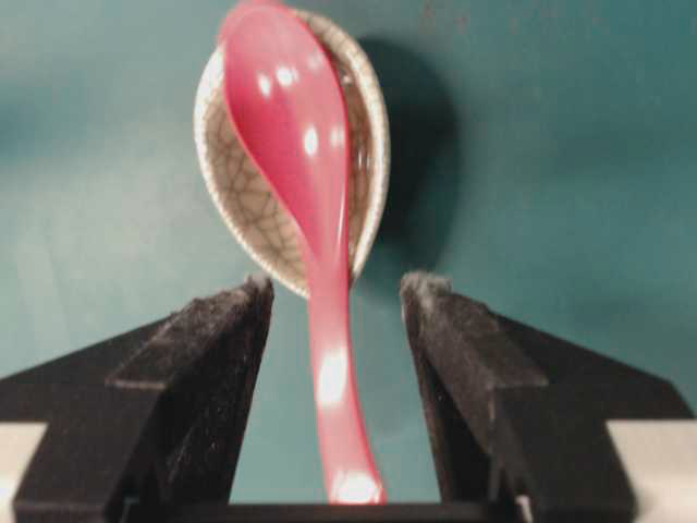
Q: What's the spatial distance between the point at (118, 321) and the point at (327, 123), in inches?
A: about 4.6in
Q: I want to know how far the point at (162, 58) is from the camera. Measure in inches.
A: about 10.3in
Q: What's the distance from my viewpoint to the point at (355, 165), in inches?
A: about 8.5in
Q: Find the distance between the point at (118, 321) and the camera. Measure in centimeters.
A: about 26.9cm
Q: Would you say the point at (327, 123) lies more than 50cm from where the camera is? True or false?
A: false
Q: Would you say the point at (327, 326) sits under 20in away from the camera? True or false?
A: true
